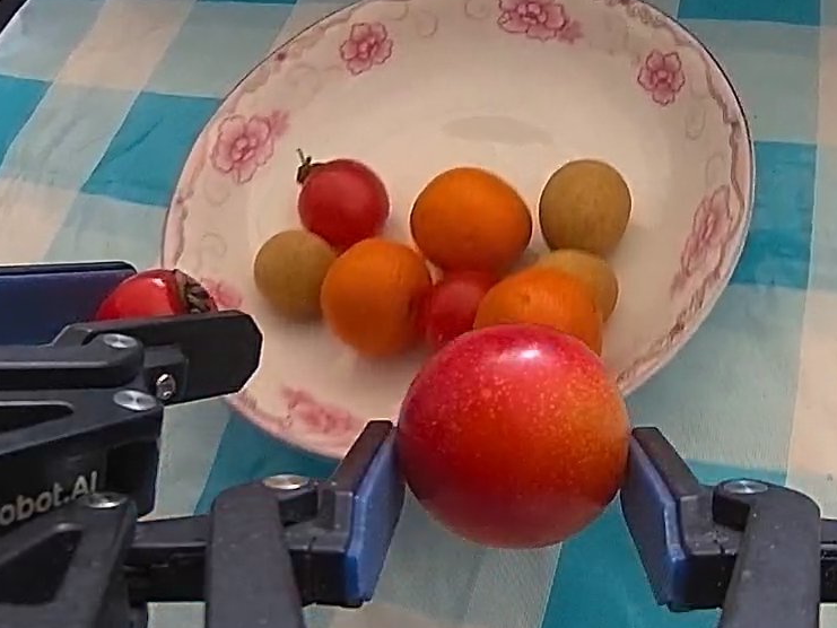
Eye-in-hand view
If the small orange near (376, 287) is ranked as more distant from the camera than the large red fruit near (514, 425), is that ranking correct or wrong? correct
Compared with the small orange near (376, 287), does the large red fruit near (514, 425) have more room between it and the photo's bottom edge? no
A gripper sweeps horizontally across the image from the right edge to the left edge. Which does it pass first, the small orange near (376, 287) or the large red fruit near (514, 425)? the large red fruit
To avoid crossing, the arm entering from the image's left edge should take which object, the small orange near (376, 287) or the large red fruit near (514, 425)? the small orange
